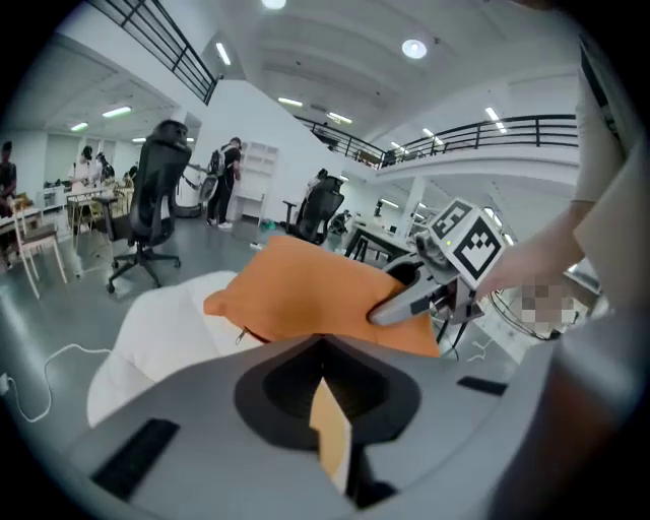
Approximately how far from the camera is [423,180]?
10.932ft

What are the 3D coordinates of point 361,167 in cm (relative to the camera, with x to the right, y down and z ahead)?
(137.4, -346.8, 515.8)

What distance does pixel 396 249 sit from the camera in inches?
27.14

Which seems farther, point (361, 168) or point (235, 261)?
point (361, 168)

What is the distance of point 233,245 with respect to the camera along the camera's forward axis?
6.408 ft

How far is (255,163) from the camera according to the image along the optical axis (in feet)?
10.514

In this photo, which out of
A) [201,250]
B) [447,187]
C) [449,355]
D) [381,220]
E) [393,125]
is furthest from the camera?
[393,125]

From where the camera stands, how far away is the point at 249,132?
290.7 cm

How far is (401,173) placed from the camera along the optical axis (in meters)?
4.009

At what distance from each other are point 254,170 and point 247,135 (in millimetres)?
936

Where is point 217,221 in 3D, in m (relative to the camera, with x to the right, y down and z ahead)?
(-2.115, -0.750, 2.655)

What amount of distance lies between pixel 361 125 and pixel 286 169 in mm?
6096

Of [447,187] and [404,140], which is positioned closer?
[447,187]

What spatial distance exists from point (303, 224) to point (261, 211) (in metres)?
2.157

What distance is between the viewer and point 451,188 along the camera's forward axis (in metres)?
3.409

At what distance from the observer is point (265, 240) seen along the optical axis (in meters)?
2.557

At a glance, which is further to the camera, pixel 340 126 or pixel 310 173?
pixel 340 126

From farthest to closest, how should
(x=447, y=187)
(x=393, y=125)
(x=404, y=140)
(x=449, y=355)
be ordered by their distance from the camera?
(x=404, y=140), (x=393, y=125), (x=447, y=187), (x=449, y=355)

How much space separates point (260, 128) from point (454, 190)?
5487 millimetres

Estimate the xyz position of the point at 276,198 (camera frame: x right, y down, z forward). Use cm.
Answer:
(-122.7, -157.9, 371.9)

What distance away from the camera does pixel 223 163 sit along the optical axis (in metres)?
2.015

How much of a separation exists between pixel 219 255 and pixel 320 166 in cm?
340.5

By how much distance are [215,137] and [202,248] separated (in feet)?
11.013
